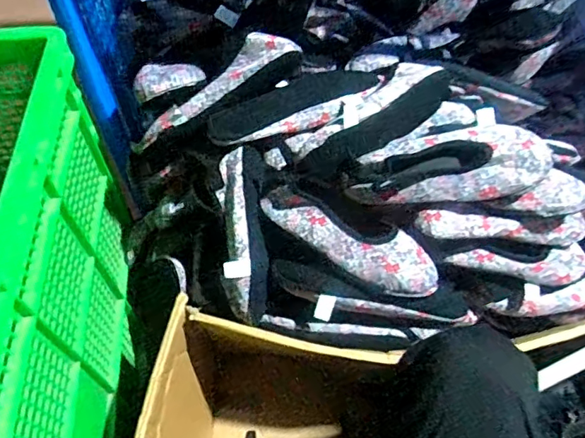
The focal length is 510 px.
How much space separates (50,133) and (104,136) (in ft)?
0.710

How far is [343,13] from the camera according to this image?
0.904 m

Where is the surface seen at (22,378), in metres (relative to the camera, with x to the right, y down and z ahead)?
(-0.275, 0.162, 0.522)

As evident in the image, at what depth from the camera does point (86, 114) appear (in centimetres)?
75.5

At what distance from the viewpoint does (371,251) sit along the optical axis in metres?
0.668

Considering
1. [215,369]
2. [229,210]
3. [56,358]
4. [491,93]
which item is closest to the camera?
[56,358]

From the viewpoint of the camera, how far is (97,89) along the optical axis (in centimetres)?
78.3

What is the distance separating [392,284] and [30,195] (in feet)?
1.448

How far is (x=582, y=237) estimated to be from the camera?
737mm

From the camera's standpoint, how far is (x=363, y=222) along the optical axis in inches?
26.85

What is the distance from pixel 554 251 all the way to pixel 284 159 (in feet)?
1.300

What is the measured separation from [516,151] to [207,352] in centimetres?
59.6

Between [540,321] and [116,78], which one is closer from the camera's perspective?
[540,321]

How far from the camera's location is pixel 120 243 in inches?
35.66

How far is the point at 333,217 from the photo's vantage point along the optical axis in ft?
2.252

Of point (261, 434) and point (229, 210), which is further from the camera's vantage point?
point (261, 434)

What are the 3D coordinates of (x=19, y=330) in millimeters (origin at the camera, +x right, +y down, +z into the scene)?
(-280, 115, 527)

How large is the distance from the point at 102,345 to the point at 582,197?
0.704 m

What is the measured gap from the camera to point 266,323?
0.733m

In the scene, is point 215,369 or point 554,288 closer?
point 554,288

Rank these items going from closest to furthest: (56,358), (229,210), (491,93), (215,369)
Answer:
(56,358)
(229,210)
(491,93)
(215,369)

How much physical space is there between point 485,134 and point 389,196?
0.152 metres

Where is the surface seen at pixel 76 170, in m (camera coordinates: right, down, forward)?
(-0.306, -0.069, 0.727)
